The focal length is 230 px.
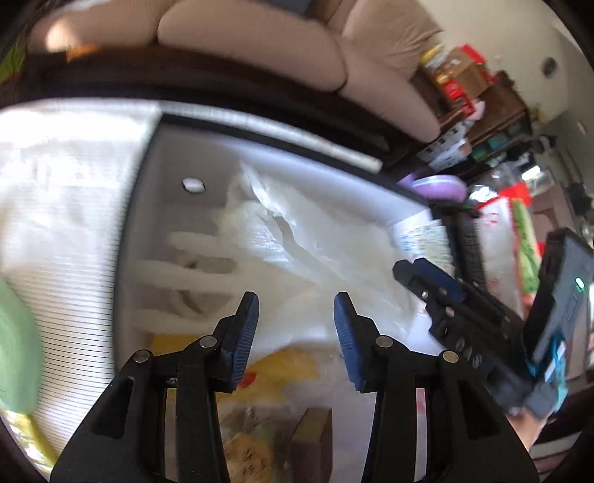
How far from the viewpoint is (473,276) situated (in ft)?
0.711

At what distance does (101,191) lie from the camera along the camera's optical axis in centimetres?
16.2

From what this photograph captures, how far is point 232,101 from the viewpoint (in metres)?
0.674

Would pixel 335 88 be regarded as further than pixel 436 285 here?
Yes

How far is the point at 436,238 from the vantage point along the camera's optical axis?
0.227m

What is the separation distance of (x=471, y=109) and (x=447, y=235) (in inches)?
74.38

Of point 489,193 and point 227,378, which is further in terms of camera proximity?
point 489,193

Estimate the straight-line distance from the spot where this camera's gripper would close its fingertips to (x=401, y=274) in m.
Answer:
0.110

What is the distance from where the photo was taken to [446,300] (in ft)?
0.436

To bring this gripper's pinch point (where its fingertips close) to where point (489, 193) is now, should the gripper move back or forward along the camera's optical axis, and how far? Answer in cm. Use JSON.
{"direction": "forward", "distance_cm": 11.9}

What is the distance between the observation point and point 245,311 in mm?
97

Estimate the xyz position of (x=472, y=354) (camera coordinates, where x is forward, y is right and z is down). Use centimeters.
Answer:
(12.5, 13.9, 9.0)

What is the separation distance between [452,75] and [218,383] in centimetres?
195.0

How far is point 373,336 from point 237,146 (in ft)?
0.473

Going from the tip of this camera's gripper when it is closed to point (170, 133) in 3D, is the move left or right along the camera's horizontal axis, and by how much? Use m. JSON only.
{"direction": "left", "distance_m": 0.082}

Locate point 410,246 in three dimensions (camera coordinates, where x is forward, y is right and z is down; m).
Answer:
(0.245, 0.134, 0.006)

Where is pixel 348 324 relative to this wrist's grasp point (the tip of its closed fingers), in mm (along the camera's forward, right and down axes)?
(-40, 22, 0)

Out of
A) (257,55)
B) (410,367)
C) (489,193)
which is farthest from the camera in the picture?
(257,55)

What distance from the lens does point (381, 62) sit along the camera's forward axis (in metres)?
0.865

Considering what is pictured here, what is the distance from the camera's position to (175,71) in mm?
508

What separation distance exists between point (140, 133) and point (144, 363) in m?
0.241

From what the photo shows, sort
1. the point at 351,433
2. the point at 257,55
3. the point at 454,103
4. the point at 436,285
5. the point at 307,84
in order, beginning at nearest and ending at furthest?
the point at 436,285, the point at 351,433, the point at 257,55, the point at 307,84, the point at 454,103

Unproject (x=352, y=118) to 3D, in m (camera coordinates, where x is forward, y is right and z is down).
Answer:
(0.826, 0.233, -0.500)

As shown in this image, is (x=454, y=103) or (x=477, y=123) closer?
(x=454, y=103)

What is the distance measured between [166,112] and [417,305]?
295mm

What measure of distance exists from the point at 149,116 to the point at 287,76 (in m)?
0.578

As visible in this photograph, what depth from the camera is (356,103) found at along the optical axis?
2.451 feet
